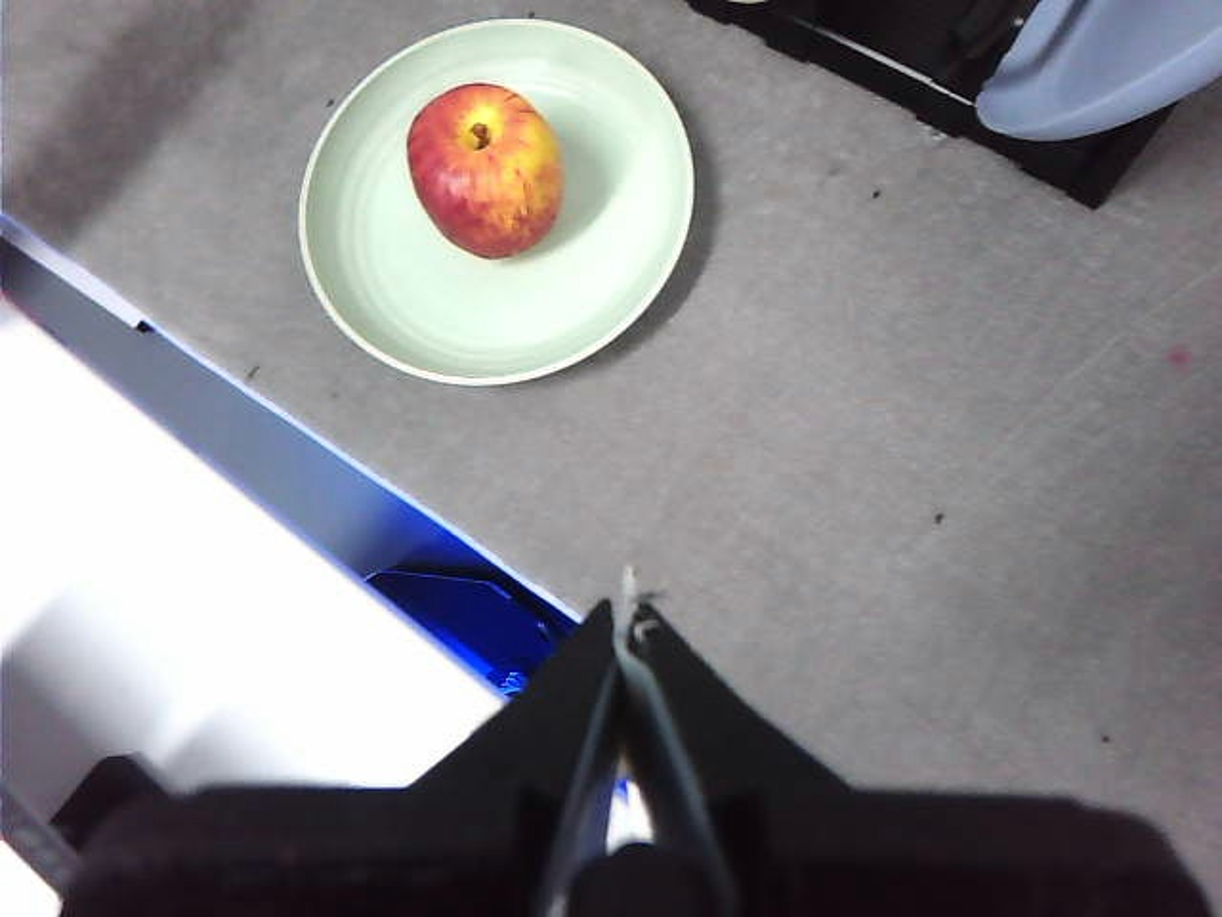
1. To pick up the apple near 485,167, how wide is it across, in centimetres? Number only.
6.7
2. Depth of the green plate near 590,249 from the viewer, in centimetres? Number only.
43.7
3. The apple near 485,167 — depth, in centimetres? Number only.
38.2
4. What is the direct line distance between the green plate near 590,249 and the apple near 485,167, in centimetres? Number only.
7.4
